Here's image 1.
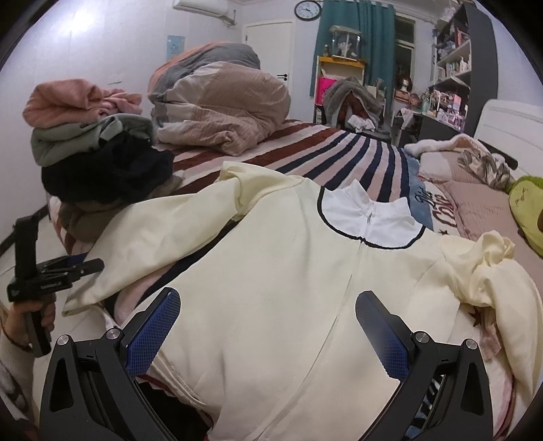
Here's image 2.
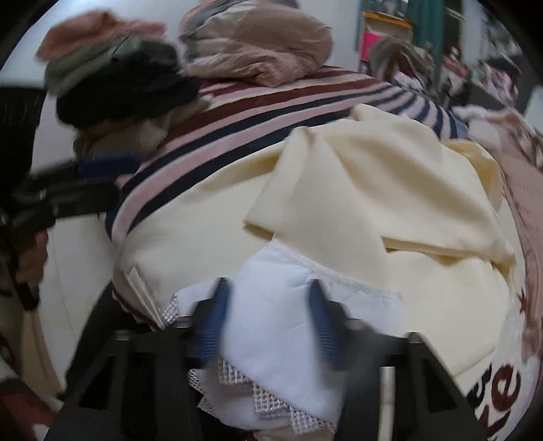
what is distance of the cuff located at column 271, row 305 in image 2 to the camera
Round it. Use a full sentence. The camera is separated from the cuff located at column 271, row 305 in image 2 by 12 cm.
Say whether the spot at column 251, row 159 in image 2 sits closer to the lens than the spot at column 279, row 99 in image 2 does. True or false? true
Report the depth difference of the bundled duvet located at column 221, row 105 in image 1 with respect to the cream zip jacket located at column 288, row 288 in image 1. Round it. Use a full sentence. Subtracting the depth of the cream zip jacket located at column 288, row 288 in image 1 from that of the bundled duvet located at column 221, row 105 in image 1 gives 40 cm.
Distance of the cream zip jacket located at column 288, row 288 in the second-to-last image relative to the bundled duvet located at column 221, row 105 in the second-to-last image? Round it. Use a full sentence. Measured point to point, the bundled duvet located at column 221, row 105 in the second-to-last image and the cream zip jacket located at column 288, row 288 in the second-to-last image are 68 cm apart.
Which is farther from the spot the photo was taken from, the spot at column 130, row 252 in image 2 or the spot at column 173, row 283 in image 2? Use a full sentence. Checking the spot at column 130, row 252 in image 2 against the spot at column 173, row 283 in image 2, the farther from the camera turns out to be the spot at column 130, row 252 in image 2.
